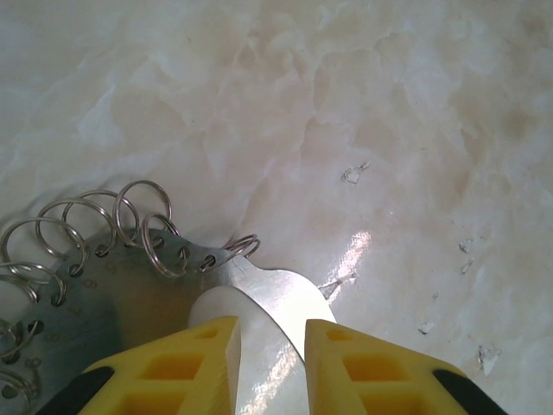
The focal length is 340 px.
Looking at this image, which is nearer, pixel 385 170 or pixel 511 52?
pixel 385 170

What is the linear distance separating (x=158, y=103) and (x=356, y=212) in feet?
0.303

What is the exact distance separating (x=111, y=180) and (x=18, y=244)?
0.034 meters

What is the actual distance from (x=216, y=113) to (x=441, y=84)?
12.3 centimetres

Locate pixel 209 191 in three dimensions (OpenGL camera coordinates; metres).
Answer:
(-0.023, 0.007, -0.129)

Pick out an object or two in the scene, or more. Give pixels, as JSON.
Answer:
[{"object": "keyring", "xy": [130, 285]}]

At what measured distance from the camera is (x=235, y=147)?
0.134 meters

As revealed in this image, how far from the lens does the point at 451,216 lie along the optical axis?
16.9 cm

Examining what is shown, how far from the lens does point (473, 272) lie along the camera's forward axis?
17.0 cm

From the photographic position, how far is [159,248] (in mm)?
119

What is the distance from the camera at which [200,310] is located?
12.2 cm

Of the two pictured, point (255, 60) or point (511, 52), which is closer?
point (255, 60)

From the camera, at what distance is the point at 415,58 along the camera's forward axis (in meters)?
0.173

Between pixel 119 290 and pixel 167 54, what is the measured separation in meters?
0.088

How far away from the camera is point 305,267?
0.455ft

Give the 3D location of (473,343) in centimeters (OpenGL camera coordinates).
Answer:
(9.9, -6.5, -16.4)

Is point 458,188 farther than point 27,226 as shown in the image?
Yes

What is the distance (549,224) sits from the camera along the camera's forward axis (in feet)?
0.637
